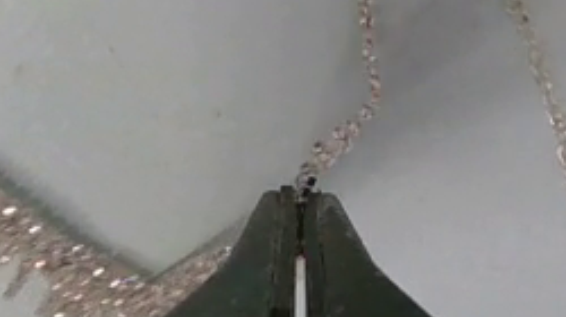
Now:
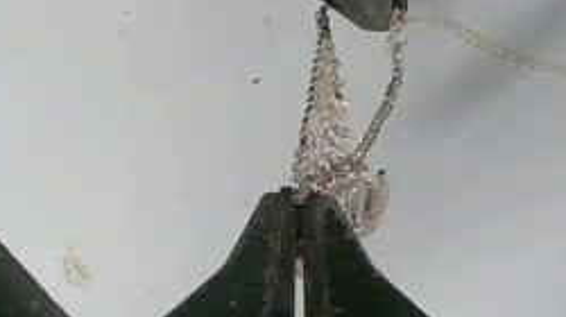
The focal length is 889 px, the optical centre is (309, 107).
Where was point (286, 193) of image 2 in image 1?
on the gripper
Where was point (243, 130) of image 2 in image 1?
out of view
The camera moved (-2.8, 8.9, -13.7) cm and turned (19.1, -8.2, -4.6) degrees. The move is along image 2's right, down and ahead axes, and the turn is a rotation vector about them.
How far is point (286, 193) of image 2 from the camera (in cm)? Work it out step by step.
Same point in image 1: it moves with the camera, so can't triangulate
Estimated depth ≈ 14.2 cm
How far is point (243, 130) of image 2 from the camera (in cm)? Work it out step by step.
Same point in image 1: out of view, so can't triangulate
Estimated depth ≈ 30.9 cm
